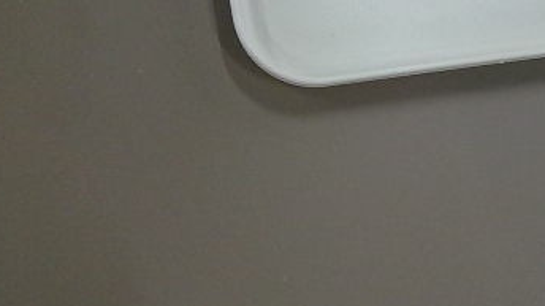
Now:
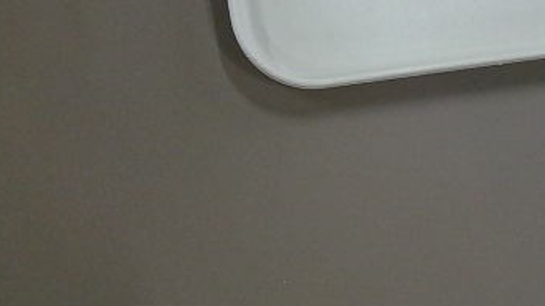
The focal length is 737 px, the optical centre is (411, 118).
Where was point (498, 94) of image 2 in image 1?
[498, 92]
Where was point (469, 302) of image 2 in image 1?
[470, 299]
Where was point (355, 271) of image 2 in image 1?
[356, 269]
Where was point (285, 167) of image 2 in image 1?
[287, 164]
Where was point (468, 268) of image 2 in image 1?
[468, 266]
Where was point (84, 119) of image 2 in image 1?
[87, 117]
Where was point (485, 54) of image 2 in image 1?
[486, 53]
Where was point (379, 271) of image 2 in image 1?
[380, 269]
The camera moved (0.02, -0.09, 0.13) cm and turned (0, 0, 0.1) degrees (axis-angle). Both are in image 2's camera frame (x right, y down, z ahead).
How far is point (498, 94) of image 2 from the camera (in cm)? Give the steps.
In image 1: (498, 92)
Lens distortion: small
With the camera's turn undone = (498, 92) rotated by (0, 0, -0.1) degrees = (498, 92)
Shift in y = 92 - 94 = -2 px, too small to triangulate
Estimated depth: about 35.9 cm
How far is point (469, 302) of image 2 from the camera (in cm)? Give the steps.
In image 1: (470, 299)
Lens distortion: small
With the camera's turn undone = (470, 299) rotated by (0, 0, -0.1) degrees = (470, 299)
Shift in y = 299 - 302 = -3 px, too small to triangulate
Estimated depth: about 32.4 cm
